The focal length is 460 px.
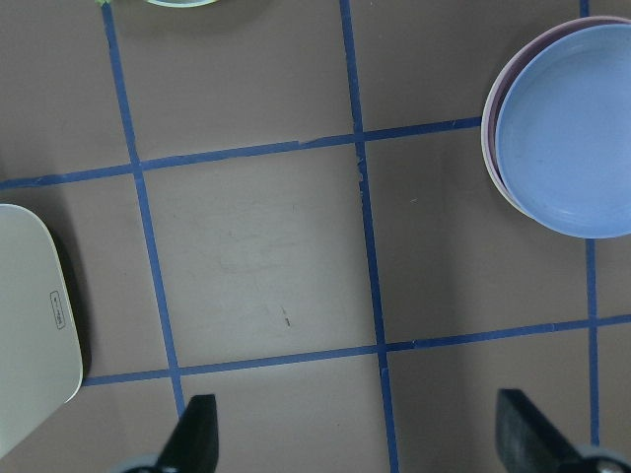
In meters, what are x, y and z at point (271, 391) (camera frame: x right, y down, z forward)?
(-0.055, 0.180, 0.536)

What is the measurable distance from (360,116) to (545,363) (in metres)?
0.352

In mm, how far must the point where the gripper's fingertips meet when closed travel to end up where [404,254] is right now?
360

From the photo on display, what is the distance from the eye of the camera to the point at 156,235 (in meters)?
0.505

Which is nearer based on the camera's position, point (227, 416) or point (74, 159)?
point (74, 159)

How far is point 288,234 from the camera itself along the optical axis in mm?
505

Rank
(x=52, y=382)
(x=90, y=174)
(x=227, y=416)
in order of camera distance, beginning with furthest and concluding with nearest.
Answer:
1. (x=227, y=416)
2. (x=90, y=174)
3. (x=52, y=382)

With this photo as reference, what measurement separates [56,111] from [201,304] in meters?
0.257

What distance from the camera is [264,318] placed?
521 millimetres

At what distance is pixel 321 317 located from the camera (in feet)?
1.709

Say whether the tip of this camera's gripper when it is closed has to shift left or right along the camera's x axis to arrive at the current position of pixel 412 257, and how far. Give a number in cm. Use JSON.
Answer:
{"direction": "right", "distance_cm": 9.3}

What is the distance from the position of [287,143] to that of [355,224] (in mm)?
114

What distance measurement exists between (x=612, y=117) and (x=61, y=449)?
73.1 centimetres

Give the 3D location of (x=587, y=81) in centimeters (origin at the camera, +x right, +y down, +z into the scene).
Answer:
(27.7, -16.2, 46.9)

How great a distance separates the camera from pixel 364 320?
1.711ft

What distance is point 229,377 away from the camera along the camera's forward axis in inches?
21.02

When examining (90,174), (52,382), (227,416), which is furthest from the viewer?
(227,416)

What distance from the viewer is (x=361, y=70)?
0.476m

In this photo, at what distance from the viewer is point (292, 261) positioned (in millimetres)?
510

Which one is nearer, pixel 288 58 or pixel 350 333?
pixel 288 58

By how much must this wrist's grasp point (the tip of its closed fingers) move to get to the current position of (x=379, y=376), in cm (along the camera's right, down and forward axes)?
(5.8, 10.4, 37.2)

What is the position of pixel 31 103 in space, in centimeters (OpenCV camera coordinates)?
(-30.4, -14.3, 48.3)

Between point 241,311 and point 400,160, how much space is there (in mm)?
245

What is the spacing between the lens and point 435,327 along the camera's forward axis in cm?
52.2

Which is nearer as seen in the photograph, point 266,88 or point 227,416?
point 266,88

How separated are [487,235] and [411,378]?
0.613 feet

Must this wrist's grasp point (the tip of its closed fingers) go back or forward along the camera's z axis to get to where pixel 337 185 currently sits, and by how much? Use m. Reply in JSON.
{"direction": "forward", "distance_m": 0.336}
